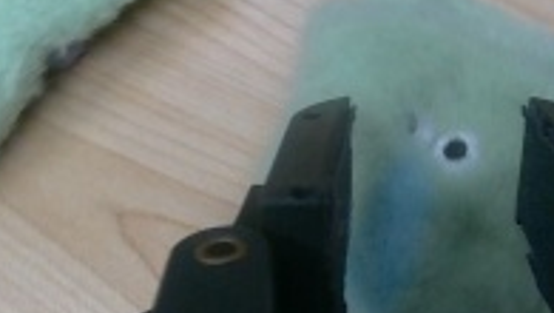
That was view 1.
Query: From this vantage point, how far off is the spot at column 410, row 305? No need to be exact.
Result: 9 centimetres.
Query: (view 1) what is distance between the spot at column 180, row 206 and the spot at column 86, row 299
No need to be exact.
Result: 3 centimetres.
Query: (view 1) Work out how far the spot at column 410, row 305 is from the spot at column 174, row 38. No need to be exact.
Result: 10 centimetres.
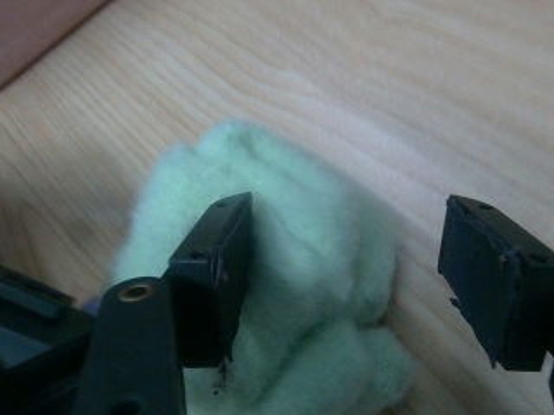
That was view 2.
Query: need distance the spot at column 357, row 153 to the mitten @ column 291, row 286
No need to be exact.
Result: 8 centimetres.
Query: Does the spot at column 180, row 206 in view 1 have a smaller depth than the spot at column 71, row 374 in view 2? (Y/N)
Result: N.
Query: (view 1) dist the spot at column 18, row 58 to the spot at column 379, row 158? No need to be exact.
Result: 9 centimetres.
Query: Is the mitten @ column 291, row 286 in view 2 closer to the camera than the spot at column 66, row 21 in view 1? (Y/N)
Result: Y.
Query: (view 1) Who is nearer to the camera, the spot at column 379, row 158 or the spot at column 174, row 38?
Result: The spot at column 379, row 158.
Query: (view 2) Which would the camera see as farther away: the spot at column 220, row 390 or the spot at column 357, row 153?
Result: The spot at column 357, row 153.
